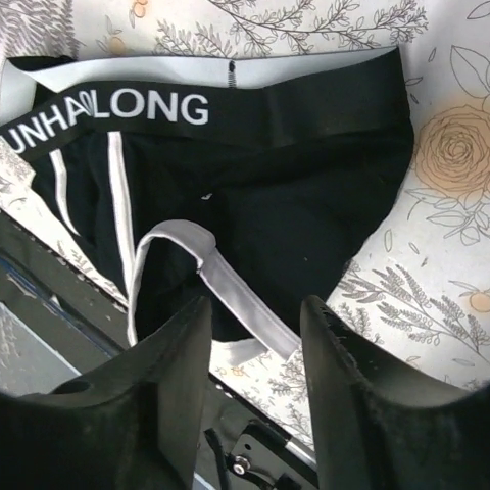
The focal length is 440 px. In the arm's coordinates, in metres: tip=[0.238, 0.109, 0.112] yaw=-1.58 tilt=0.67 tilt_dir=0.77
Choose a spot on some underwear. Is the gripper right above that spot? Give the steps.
Underwear: at (219, 165)
Where the gripper would land: (351, 218)
Error right in the picture ≈ -0.084 m
Error up in the picture ≈ 0.016 m
Picture right, in the arm's axes = (cos(yaw), sin(yaw)) = (cos(-1.58), sin(-1.58)) = (-0.009, -1.000)
Picture up, in the arm's axes = (-sin(yaw), cos(yaw)) = (1.000, -0.009)
Move = error right × picture right + error up × picture up = -0.084 × (-0.009, -1.000) + 0.016 × (1.000, -0.009) = (0.017, 0.084) m
Target = tip + move = (0.238, 0.109) + (0.017, 0.084) = (0.255, 0.193) m
Length of the move = √(0.017² + 0.084²) = 0.086 m
Lined up (within 0.02 m)? 0.086 ≥ 0.02, so no
